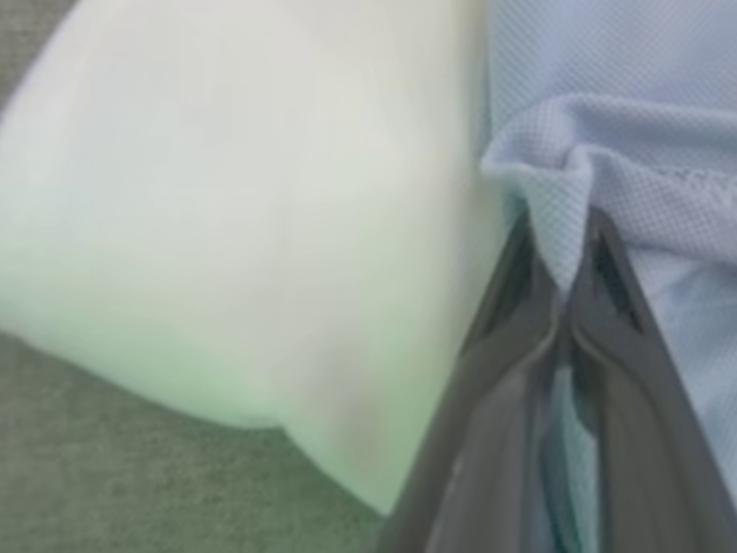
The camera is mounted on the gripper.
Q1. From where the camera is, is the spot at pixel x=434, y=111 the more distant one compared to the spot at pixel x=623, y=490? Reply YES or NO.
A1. YES.

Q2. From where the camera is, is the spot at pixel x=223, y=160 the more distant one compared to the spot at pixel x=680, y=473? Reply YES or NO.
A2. YES.

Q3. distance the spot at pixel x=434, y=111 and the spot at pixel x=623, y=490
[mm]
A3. About 71 mm.

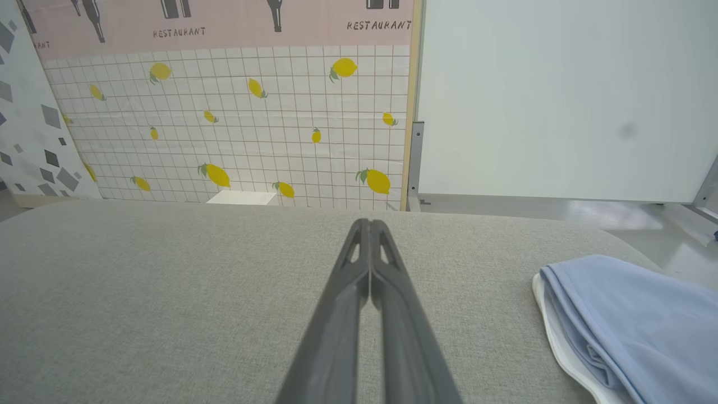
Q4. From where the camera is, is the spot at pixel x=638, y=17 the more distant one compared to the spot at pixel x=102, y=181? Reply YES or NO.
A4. NO.

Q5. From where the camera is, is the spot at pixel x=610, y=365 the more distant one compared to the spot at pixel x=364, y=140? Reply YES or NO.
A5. NO.

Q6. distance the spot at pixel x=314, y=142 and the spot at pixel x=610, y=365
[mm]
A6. About 850 mm.

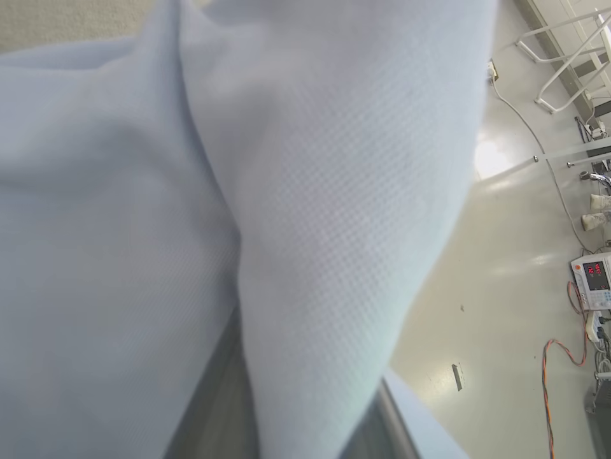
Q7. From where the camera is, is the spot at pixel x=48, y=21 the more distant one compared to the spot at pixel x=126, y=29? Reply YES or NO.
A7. NO.

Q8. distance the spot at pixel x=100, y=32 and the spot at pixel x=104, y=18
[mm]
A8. About 13 mm.

